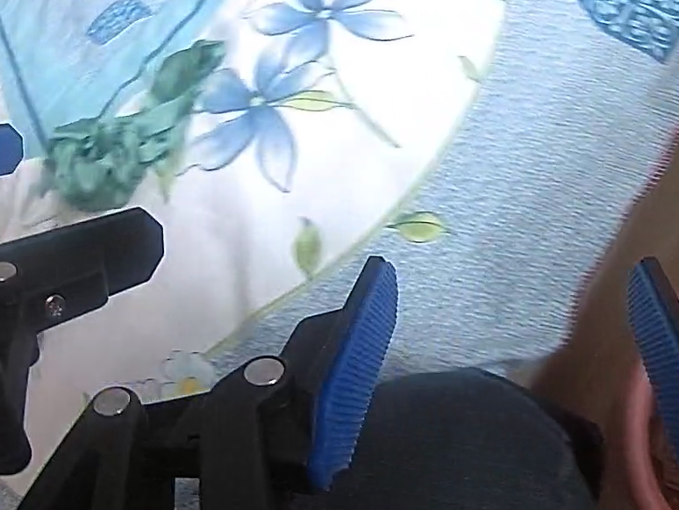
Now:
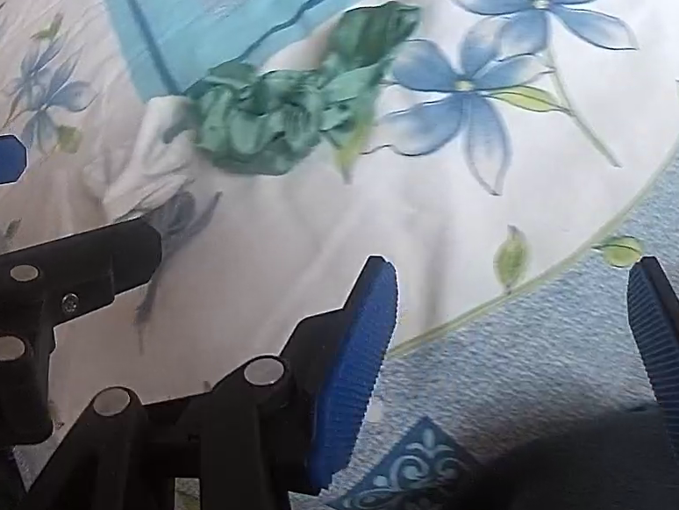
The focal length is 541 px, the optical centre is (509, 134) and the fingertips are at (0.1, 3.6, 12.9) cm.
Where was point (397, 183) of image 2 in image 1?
[204, 195]
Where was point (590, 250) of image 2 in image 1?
[383, 230]
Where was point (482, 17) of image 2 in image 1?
[274, 38]
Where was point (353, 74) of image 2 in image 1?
[161, 108]
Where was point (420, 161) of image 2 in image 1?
[220, 173]
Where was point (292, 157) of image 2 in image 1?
[126, 189]
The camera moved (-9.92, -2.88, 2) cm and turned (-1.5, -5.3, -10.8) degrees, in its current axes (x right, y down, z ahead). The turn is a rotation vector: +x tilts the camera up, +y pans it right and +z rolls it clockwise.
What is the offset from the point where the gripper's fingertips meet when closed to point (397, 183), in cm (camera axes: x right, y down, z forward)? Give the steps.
Same point in image 1: (204, 195)
Lens distortion: too large to triangulate
Depth ~ 28.1 cm
Right of the camera = (x - centre x) * depth / focal length = (397 - 509) * 28.1 / 541 = -5.8 cm
Down from the camera = (y - centre y) * depth / focal length = (183 - 134) * 28.1 / 541 = 2.5 cm
From the fingertips = (right, down, depth) - fingertips = (-5.8, 2.5, 28.1) - (0.1, 3.6, 12.9) = (-5.9, -1.1, 15.2) cm
Would closing now pinch that exact spot? no
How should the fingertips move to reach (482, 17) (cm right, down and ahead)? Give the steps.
Same point in image 1: (274, 38)
Lens distortion: too large to triangulate
Depth ~ 34.6 cm
Right of the camera = (x - centre x) * depth / focal length = (482 - 509) * 34.6 / 541 = -1.7 cm
Down from the camera = (y - centre y) * depth / focal length = (17 - 134) * 34.6 / 541 = -7.5 cm
From the fingertips = (right, down, depth) - fingertips = (-1.7, -7.5, 34.6) - (0.1, 3.6, 12.9) = (-1.8, -11.1, 21.7) cm
Would closing now pinch that exact spot? no
